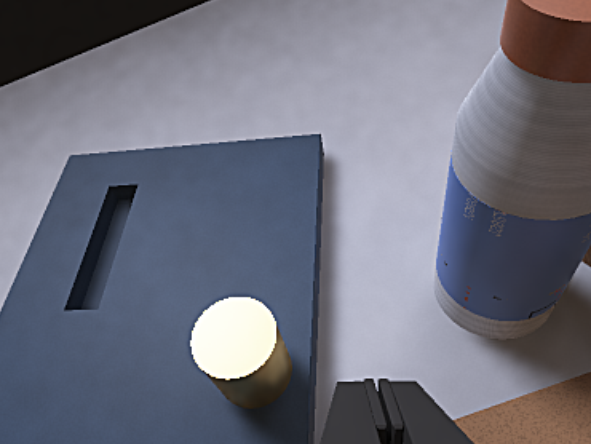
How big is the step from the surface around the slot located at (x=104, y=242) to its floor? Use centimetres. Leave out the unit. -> 1
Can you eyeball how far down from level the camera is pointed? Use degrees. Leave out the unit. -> 51
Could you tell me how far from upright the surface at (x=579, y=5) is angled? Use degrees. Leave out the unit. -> 90
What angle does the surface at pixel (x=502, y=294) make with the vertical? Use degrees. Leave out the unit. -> 0
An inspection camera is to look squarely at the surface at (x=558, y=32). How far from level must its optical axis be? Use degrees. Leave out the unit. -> 0
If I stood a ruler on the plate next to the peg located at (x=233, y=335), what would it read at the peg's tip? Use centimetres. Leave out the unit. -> 3
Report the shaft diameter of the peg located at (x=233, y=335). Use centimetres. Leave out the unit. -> 3
